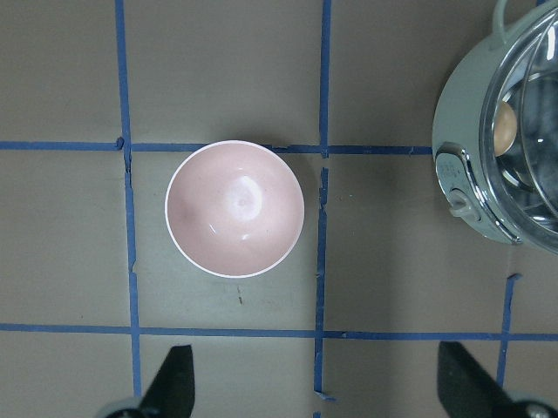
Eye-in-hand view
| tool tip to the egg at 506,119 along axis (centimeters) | 26.6 |
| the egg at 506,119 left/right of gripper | right |
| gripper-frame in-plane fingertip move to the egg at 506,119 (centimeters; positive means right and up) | (21.4, 12.1) |
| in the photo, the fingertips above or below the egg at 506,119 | below |
